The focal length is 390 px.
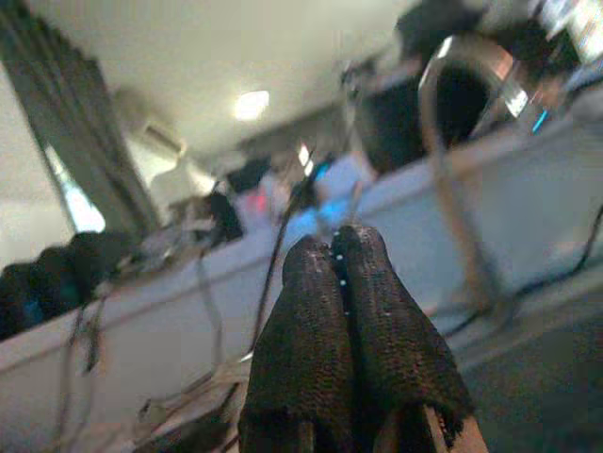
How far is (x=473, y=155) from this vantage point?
0.51 meters

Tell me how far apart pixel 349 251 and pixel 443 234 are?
47.1 cm

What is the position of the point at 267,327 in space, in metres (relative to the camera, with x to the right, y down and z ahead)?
(-0.007, 0.018, 0.070)

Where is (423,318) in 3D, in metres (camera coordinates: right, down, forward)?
(0.021, 0.016, 0.067)

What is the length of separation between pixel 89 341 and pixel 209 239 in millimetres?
204

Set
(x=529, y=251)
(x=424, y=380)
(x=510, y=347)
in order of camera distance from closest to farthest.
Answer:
1. (x=424, y=380)
2. (x=510, y=347)
3. (x=529, y=251)

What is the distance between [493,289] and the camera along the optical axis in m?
0.46

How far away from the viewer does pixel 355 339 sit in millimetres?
66

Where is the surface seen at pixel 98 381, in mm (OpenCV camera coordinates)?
(-290, 215, 526)

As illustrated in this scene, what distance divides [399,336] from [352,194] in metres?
0.43

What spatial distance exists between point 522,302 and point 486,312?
5.3cm

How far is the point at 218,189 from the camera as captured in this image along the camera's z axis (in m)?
0.59

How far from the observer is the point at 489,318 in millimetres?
506

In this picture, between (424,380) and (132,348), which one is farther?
(132,348)

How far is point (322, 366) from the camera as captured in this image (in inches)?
2.33

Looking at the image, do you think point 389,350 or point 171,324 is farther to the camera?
point 171,324

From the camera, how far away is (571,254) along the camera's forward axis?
1.751ft

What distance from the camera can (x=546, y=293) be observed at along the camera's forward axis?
513 mm

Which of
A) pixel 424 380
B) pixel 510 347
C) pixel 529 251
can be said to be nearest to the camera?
pixel 424 380

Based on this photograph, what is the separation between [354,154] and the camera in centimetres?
50.0

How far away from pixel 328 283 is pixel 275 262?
0.43 meters
